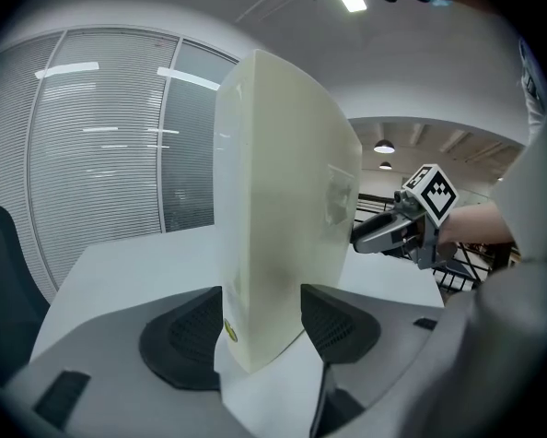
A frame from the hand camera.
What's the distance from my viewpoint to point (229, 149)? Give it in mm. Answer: around 73 millimeters
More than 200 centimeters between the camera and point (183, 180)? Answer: no
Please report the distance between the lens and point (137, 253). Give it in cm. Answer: around 36.9 centimeters
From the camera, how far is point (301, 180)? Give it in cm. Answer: around 9.9 centimeters
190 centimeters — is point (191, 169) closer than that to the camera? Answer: yes
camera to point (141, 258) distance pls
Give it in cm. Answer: around 34.5 centimeters
